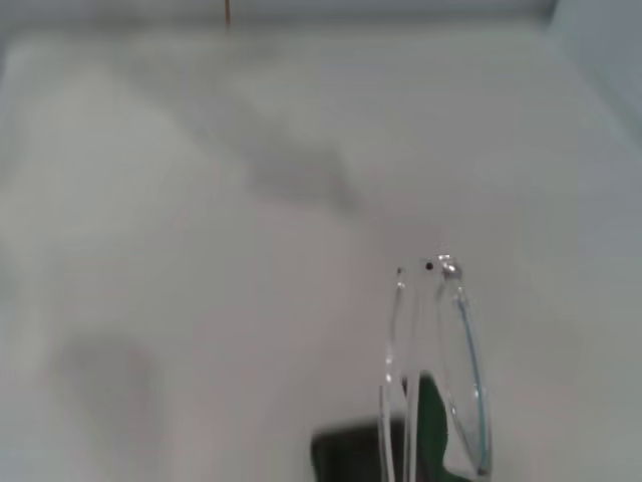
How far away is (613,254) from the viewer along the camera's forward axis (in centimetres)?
51.9

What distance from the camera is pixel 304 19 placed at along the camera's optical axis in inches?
27.83

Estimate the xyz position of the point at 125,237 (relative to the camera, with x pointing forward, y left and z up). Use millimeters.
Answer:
(473, 157, 4)

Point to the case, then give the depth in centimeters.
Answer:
[346, 452], 36.0 centimeters

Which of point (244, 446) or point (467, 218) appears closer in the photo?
point (244, 446)

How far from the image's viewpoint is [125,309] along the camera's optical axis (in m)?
0.42

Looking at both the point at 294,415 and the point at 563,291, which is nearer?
the point at 294,415

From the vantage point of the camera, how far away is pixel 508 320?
1.505 ft

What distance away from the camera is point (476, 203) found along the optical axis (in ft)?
1.79

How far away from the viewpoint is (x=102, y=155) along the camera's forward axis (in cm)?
54.3

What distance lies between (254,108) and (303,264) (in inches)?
8.28

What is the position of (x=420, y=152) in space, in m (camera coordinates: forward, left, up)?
(0.590, -0.090, 0.088)

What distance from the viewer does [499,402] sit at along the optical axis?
406mm

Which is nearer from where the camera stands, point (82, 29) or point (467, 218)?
point (467, 218)

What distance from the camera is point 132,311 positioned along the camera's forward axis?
42.1cm

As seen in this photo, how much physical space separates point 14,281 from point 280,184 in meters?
0.22

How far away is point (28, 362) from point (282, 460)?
173mm

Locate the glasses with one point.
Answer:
(445, 371)

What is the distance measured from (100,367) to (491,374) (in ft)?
0.85
